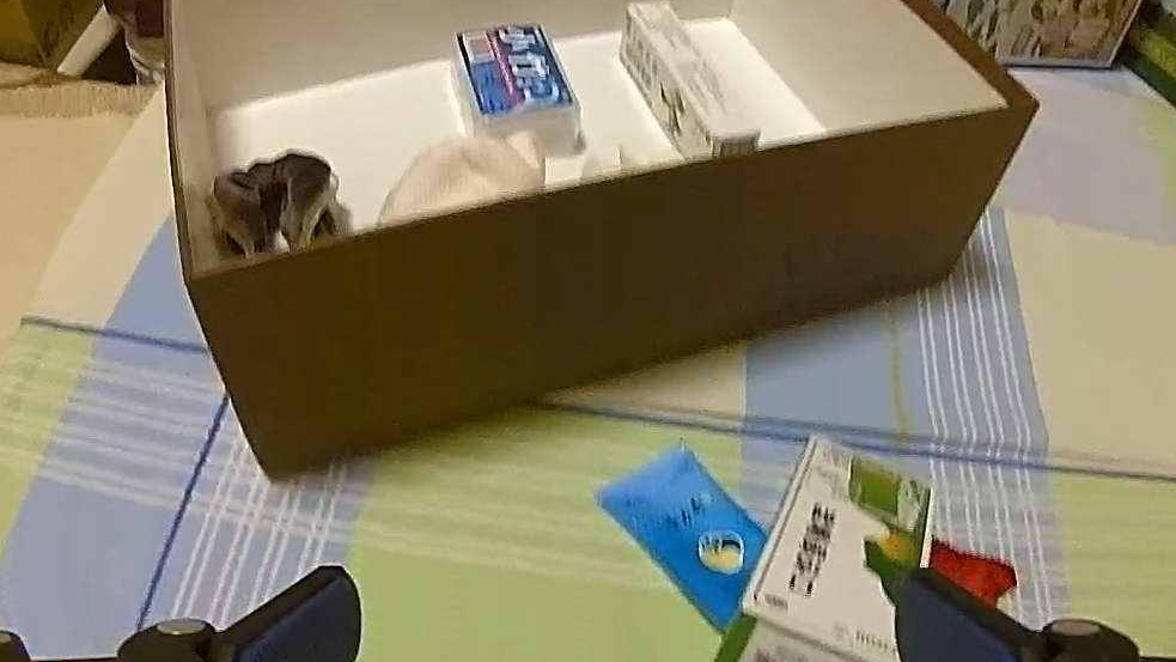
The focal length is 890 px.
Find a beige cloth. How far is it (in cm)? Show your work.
Position in the image: (465, 176)
Endpoints: (388, 192), (536, 154)
Apparent size = √((536 - 388)² + (192 - 154)²) = 153 px
Physical size ≈ 6.5 cm
Distance from the camera = focal length · physical size / apparent size = 890 · 6.5 / 153 = 37.8 cm
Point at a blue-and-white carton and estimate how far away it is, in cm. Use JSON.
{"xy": [518, 79], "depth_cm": 44.0}
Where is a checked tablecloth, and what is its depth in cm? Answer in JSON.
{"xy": [1068, 319], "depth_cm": 43.2}
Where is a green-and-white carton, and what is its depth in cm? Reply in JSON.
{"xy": [832, 607], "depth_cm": 25.6}
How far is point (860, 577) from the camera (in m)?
0.271
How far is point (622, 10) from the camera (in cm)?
51.5
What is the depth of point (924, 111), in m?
0.413
